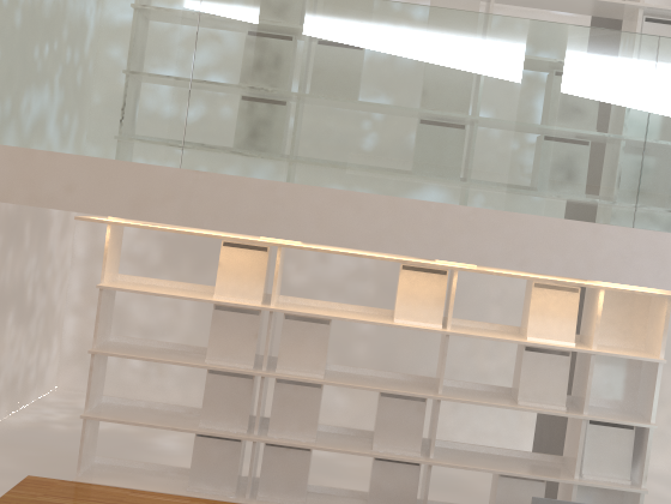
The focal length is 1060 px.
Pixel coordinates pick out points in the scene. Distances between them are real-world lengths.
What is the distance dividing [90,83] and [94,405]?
1.99 meters

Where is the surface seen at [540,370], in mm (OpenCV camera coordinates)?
(1048, 601, 5398)

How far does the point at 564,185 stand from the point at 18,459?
4.61 metres

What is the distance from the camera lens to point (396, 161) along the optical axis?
13.8 ft

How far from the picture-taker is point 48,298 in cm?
904

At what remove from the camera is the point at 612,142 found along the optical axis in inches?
165

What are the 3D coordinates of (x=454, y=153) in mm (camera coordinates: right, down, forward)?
(474, -393, 4205)

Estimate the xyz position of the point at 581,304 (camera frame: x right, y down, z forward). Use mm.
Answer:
(1520, 321, 6525)

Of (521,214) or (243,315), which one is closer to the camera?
(521,214)

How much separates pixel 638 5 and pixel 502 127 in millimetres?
1472

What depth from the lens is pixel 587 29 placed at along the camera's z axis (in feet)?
13.7

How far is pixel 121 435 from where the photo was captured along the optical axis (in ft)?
27.1

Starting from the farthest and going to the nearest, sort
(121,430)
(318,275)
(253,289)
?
1. (318,275)
2. (121,430)
3. (253,289)

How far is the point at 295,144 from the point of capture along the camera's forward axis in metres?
4.23

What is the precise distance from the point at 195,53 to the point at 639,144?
5.89 ft

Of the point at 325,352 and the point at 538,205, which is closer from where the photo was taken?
the point at 538,205

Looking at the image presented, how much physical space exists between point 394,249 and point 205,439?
1.90m

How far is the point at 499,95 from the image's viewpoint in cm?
419

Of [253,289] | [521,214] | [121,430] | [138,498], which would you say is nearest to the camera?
[521,214]

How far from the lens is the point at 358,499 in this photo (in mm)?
5668

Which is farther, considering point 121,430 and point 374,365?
point 374,365

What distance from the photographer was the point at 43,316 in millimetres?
8971

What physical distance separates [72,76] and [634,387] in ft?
10.8
